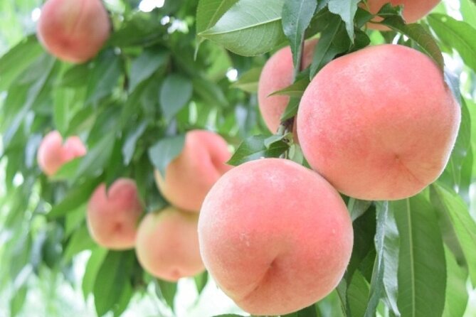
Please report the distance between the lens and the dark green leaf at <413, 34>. 60.0 cm
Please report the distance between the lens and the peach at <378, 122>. 55.0 cm
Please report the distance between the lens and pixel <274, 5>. 63.7 cm
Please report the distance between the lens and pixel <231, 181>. 56.0 cm
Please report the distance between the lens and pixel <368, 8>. 63.2 cm
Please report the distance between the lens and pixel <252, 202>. 54.5 cm
